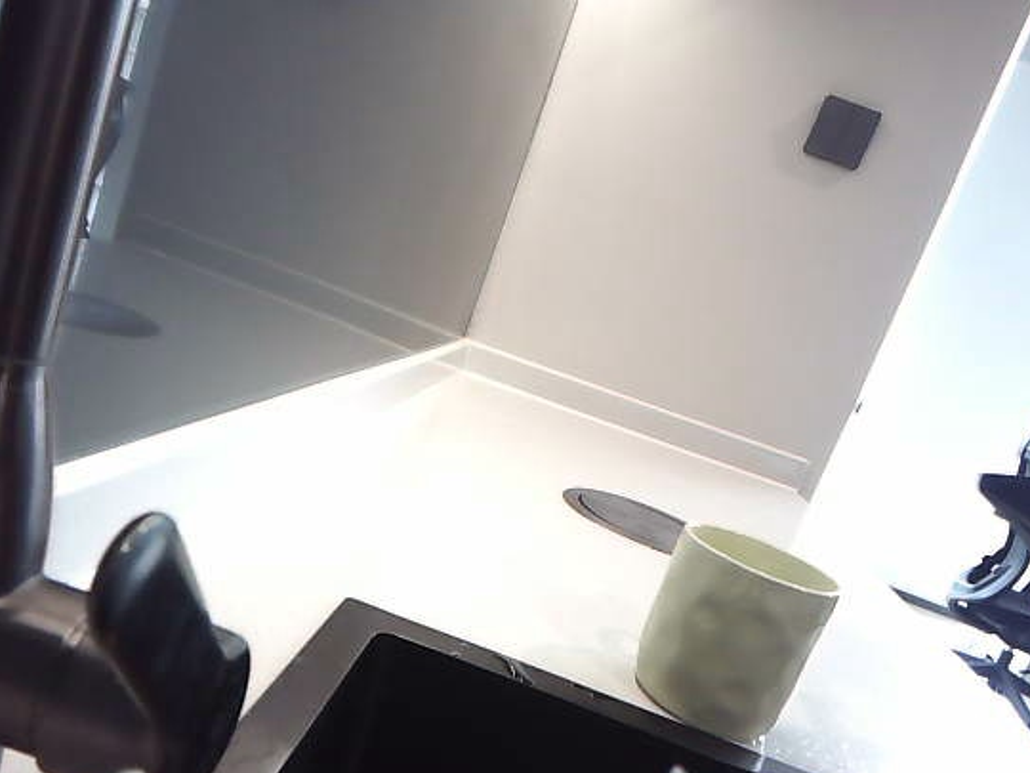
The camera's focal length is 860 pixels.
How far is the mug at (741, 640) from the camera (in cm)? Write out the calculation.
True size ≈ 8.5 cm
Opposite edges: (654, 601), (802, 667)
Apparent size = √((802 - 654)² + (667 - 601)²) = 162 px
Distance = focal length · true size / apparent size = 860 · 8.5 / 162 = 45.1 cm
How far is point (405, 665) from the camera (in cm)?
44.0
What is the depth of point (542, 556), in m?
0.647
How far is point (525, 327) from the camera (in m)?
1.326
